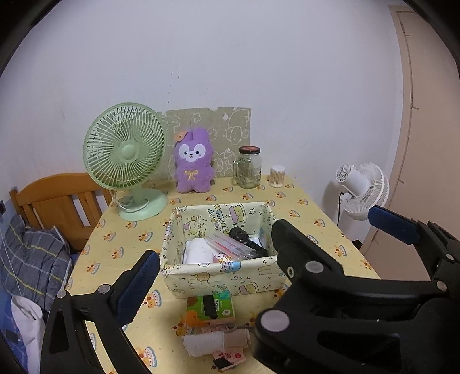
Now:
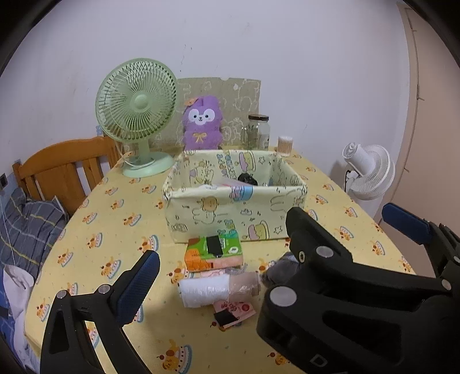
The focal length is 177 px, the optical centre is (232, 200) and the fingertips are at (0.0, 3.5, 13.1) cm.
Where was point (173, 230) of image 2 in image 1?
[173, 291]
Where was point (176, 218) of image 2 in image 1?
[174, 285]
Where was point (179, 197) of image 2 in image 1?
[175, 273]
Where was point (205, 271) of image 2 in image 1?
[204, 326]
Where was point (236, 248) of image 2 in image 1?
[228, 311]
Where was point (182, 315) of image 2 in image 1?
[187, 361]
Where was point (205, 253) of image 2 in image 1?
[203, 315]
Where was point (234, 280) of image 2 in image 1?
[228, 336]
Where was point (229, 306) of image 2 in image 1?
[225, 354]
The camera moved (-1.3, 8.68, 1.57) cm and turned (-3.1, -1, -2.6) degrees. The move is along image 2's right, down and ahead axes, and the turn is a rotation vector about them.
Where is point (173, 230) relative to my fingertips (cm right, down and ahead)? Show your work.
Same point in image 1: (173, 291)
Lens distortion: too large to triangulate
Depth by eye: about 24.3 cm
Right of the camera: about -8.4 cm
Down from the camera: about 4.3 cm
Offset = (right, down, depth) - fingertips = (-8.4, 4.3, 24.3) - (0.0, 3.5, 13.1) = (-8.4, 0.8, 11.2) cm
Between the fingers? no
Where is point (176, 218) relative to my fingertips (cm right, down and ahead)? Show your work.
Same point in image 1: (174, 285)
Lens distortion: too large to triangulate
Depth by eye: about 22.5 cm
Right of the camera: about -7.4 cm
Down from the camera: about 2.3 cm
Offset = (right, down, depth) - fingertips = (-7.4, 2.3, 22.5) - (0.0, 3.5, 13.1) = (-7.4, -1.2, 9.4) cm
Between the fingers? no
